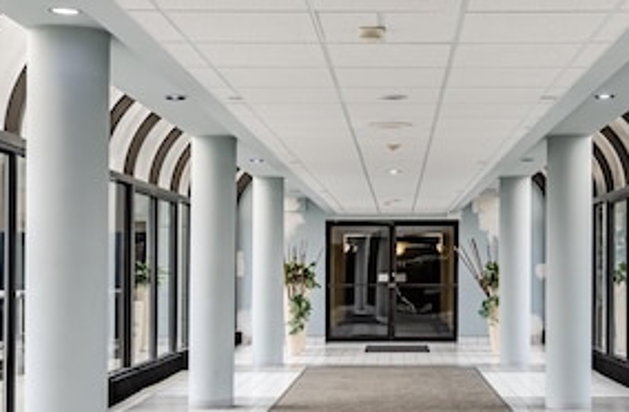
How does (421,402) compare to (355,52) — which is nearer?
(355,52)

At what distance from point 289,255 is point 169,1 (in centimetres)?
1870

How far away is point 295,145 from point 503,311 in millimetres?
6410

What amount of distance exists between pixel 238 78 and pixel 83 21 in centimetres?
132

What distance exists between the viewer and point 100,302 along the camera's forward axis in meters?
6.66

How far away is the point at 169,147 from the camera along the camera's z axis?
48.4 feet

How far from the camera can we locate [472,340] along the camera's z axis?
23.5 m

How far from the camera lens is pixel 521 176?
613 inches

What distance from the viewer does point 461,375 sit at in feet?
50.2

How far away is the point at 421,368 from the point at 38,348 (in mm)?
10667

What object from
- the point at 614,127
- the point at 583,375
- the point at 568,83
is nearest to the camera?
the point at 568,83

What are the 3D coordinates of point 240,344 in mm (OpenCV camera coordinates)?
(-1516, 2842, 22602)

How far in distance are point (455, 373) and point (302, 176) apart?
11.7 ft

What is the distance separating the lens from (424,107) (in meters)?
8.76

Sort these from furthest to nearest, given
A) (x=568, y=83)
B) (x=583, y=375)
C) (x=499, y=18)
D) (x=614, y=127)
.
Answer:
(x=614, y=127) → (x=583, y=375) → (x=568, y=83) → (x=499, y=18)

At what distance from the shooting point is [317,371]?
16326 millimetres

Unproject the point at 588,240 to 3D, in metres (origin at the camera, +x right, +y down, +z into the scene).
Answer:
(2.92, 0.36, 11.63)

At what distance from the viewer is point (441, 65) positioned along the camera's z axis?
697 cm

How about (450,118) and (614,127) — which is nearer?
(450,118)

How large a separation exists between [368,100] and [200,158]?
3658mm

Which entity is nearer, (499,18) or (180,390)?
(499,18)

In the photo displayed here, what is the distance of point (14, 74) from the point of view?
929 centimetres

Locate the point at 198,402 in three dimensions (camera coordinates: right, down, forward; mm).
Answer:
(-1226, 2071, 11624)
